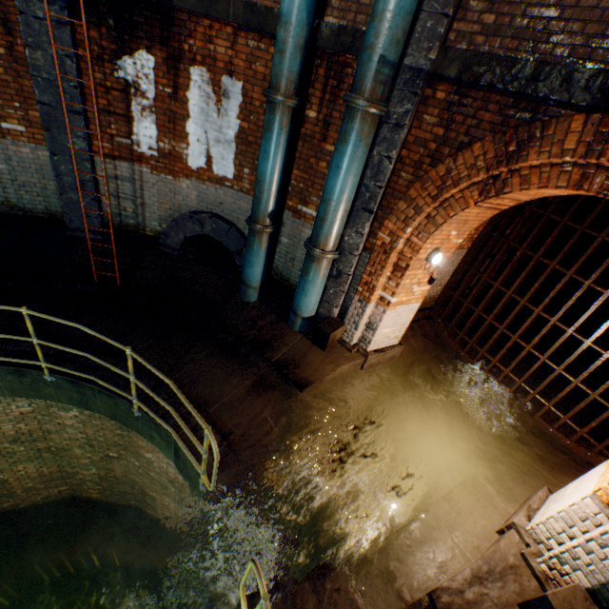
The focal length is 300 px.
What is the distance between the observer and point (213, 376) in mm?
5074

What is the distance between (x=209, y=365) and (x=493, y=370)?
6.61 m

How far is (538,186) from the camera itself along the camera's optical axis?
3430mm

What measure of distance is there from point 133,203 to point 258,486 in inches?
235

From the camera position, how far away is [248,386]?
5074mm

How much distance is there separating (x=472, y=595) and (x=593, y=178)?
463 cm

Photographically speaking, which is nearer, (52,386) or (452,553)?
(452,553)

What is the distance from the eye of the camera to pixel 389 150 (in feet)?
14.1

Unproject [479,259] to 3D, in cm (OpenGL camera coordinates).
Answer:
(382, 99, -666)

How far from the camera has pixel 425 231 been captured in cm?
450

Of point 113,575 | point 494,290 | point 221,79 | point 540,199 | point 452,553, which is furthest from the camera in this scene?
point 113,575

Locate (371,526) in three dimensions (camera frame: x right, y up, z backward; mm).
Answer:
(886, -2933, -4020)

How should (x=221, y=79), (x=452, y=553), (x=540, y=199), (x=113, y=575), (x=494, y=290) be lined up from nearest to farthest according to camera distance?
(x=452, y=553)
(x=221, y=79)
(x=540, y=199)
(x=494, y=290)
(x=113, y=575)

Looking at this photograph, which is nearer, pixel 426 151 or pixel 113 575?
pixel 426 151

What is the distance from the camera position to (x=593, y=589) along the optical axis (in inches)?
126

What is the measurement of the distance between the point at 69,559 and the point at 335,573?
10.9 m

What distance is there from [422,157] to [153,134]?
481 cm

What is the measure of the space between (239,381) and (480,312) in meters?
5.47

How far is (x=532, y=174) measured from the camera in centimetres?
344

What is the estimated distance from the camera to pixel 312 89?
4699 millimetres

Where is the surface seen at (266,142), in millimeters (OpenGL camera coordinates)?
(-585, 2527, -4742)

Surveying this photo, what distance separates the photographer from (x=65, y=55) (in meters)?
4.85
